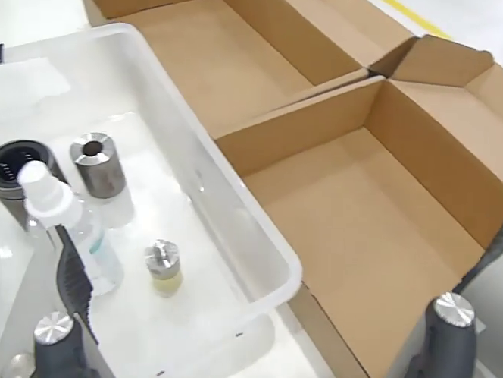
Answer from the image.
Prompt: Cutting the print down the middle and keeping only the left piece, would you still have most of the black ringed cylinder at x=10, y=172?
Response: yes

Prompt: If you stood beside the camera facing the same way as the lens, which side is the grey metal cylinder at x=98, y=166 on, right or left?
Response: left

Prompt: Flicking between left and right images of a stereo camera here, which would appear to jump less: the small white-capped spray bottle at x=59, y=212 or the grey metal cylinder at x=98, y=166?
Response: the grey metal cylinder

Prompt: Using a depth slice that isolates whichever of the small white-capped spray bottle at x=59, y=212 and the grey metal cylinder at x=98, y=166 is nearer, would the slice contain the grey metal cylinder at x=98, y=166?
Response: no

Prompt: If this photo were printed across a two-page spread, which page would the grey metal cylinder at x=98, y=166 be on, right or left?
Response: left

